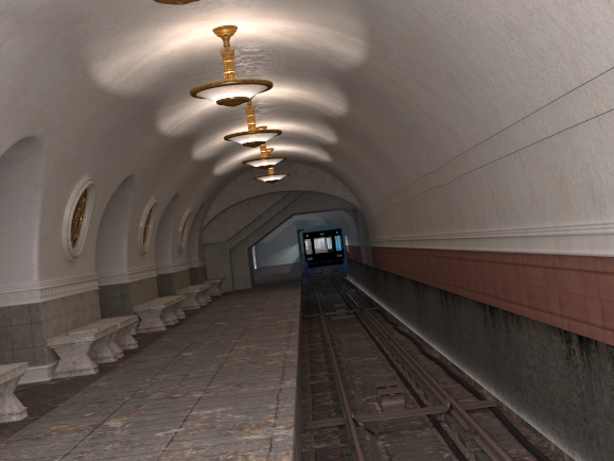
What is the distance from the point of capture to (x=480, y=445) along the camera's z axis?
9.69m

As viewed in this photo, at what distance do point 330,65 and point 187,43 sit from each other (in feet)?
7.46

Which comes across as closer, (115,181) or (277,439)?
(277,439)

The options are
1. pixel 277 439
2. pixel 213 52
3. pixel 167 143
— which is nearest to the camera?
pixel 277 439

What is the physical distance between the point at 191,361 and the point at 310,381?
4476 mm

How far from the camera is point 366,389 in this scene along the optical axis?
1546 centimetres

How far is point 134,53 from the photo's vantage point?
1098 centimetres

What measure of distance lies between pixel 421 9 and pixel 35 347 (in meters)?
6.62

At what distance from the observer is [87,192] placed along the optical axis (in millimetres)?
13799

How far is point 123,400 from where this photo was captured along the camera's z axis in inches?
367

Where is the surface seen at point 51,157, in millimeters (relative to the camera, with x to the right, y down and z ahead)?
(-3111, -887, 11442)

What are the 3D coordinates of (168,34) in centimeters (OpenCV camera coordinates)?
(-162, -228, 1087)

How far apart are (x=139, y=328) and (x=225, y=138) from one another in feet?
14.3

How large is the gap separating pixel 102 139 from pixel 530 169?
22.2ft

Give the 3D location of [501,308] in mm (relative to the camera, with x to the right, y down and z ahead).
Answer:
(2286, 915, 11122)

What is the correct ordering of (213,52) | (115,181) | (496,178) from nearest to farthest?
(496,178) → (213,52) → (115,181)

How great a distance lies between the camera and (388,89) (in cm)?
1246

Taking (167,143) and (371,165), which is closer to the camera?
(167,143)

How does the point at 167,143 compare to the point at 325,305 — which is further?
the point at 325,305

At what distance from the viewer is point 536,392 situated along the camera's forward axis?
1030cm

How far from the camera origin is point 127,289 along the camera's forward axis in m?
17.9

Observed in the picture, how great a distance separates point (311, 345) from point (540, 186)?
1382cm

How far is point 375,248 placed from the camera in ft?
95.8
